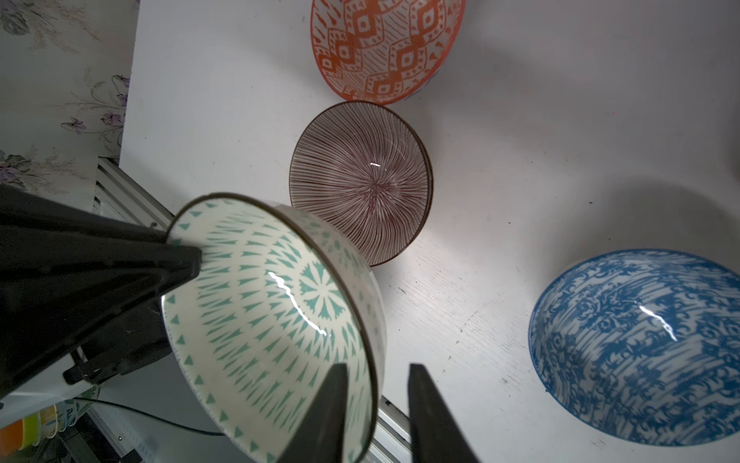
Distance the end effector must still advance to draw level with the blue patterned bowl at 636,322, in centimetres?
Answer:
8.2
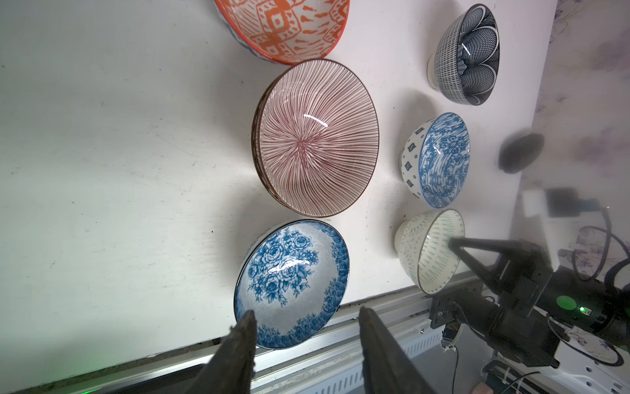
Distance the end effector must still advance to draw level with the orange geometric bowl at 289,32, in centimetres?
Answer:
18.8
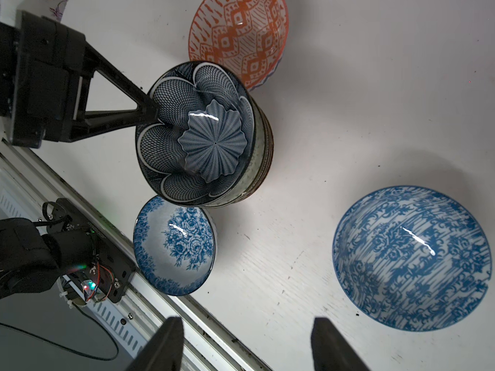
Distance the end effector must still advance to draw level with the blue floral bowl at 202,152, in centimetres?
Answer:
17.4
